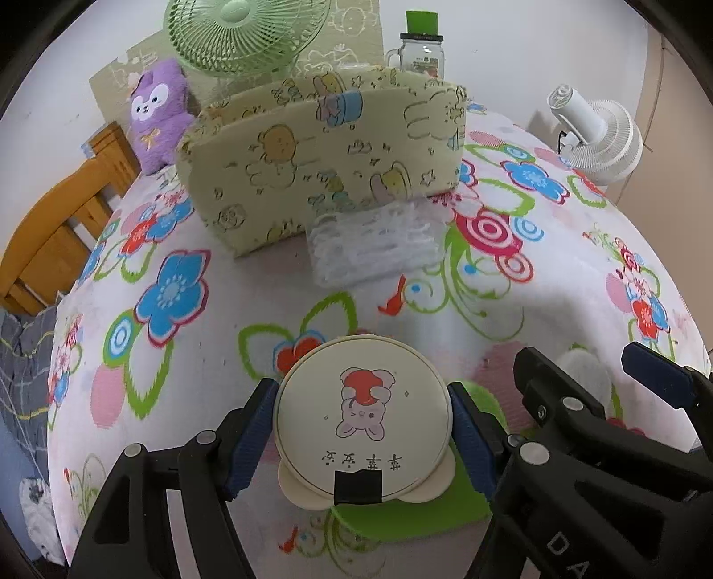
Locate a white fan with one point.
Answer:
[597,133]

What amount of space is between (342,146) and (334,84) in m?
0.155

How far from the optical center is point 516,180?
22.7 centimetres

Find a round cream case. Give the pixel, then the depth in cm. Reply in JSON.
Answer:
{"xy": [363, 419], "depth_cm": 10.1}

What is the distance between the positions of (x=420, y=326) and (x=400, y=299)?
21mm

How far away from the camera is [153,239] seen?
230 millimetres

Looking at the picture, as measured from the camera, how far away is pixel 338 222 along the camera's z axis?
7.07 inches

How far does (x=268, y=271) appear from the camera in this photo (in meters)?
0.184

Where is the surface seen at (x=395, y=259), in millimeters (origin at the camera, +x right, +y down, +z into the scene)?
(21, -31, 161)

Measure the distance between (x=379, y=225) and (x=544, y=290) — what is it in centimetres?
12.3

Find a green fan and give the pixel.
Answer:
(245, 31)

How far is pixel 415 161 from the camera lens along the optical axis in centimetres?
17.0

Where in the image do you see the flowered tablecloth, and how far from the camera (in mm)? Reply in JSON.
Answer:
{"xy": [267, 311], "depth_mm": 166}

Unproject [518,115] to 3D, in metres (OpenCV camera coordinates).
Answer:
(0.440, -0.544, 0.518)

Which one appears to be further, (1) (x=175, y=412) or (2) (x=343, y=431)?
(1) (x=175, y=412)

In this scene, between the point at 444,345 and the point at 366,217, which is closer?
the point at 444,345

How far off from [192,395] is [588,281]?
0.290 m

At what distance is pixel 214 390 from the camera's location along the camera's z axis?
14.1 cm

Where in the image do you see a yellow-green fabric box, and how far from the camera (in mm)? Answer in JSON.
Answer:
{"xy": [311, 161], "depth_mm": 146}

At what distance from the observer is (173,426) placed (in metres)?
0.129

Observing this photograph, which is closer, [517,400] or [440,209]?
[517,400]

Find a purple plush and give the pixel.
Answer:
(156,111)

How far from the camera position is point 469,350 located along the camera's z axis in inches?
5.59
